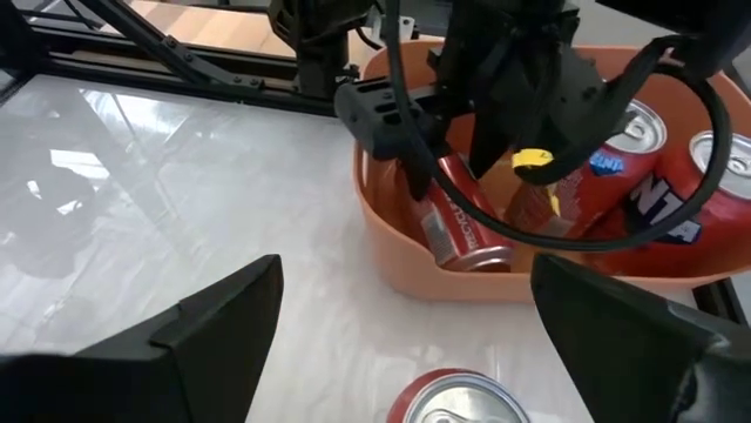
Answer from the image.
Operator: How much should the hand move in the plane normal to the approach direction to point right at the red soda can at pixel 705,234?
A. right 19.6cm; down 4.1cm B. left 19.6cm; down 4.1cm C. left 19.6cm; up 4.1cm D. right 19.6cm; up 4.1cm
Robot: A.
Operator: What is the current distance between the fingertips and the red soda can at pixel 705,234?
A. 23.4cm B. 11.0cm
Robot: A.
